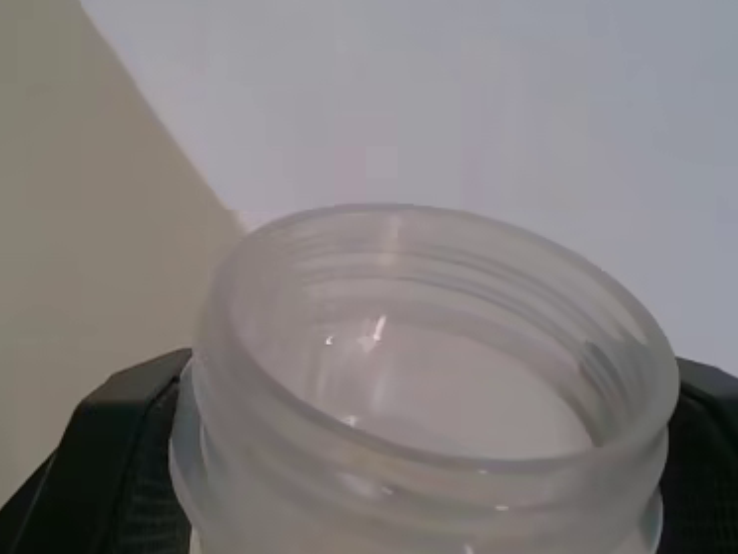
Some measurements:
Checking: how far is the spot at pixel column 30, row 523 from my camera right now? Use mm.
61 mm
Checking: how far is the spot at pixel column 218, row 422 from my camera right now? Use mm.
74 mm
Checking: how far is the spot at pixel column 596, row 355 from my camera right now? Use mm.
88 mm
